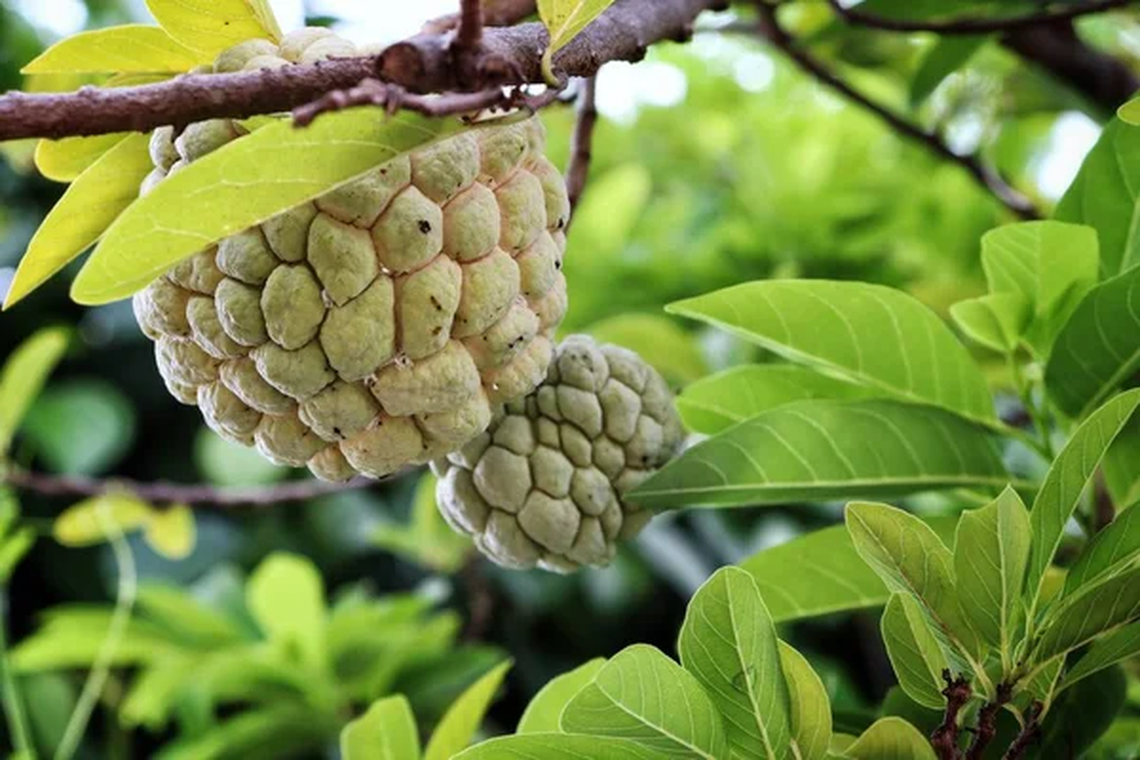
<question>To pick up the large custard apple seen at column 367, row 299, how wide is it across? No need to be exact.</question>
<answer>9 centimetres</answer>
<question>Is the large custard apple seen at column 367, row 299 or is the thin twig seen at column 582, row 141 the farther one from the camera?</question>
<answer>the thin twig</answer>
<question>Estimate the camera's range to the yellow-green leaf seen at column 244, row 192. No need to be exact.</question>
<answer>35 centimetres</answer>
